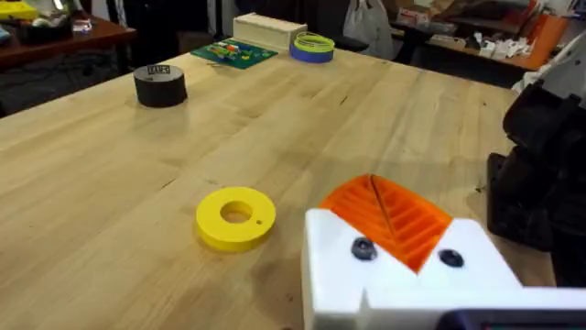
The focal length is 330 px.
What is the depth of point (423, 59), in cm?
183.9
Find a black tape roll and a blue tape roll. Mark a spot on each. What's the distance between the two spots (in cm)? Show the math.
Black tape roll: at (159, 79), depth ≈ 57.2 cm
Blue tape roll: at (312, 58), depth ≈ 84.2 cm
Gap across the image ≈ 30.7 cm
Depth gap = 84.2 - 57.2 = 27.0 cm
Distance = √(gap across the image² + depth gap²) = √(30.7² + 27.0²) = 40.9 cm
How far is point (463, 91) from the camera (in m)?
0.800
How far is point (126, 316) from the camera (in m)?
0.280
